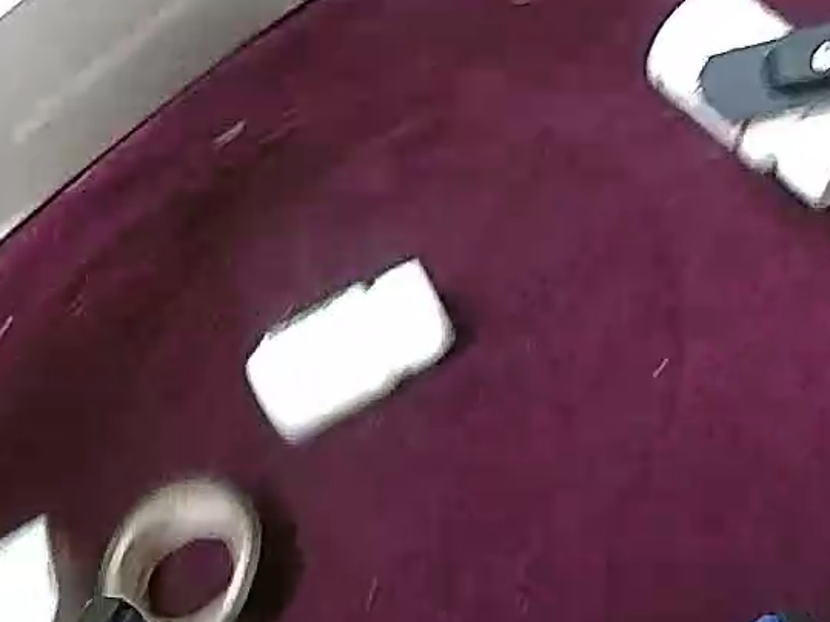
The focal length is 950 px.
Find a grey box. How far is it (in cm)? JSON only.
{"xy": [57, 43], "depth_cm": 39.7}
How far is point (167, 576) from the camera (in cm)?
30.3
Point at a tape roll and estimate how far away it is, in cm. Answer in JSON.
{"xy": [188, 567], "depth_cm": 30.3}
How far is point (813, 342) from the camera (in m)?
0.277
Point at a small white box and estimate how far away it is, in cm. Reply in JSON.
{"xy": [3, 613], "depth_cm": 27.3}
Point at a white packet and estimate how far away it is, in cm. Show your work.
Position in the image: (350, 351)
Endpoints: (257, 403), (443, 299)
Span in the image = √((443 - 257)² + (403 - 299)²) = 213 px
True span ≈ 6.9 cm
Depth = focal length · true span / span in the image = 950 · 6.9 / 213 = 30.8 cm
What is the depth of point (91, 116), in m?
0.431
